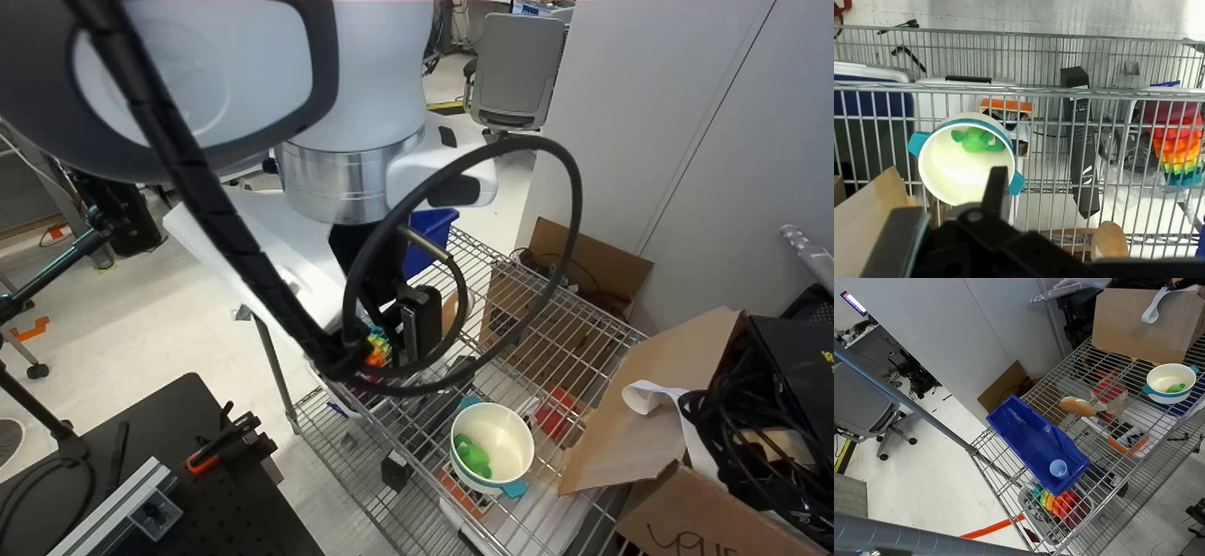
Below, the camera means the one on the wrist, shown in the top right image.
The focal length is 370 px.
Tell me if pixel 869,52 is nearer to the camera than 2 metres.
yes
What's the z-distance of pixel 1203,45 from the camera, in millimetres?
I'd say 1154 millimetres.
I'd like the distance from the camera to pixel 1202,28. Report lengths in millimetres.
The camera is 1192 millimetres from pixel 1202,28.
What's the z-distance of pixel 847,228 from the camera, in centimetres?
About 45.5 centimetres.
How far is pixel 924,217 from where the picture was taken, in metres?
Roughly 0.115 metres from the viewpoint.
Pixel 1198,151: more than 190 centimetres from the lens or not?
no
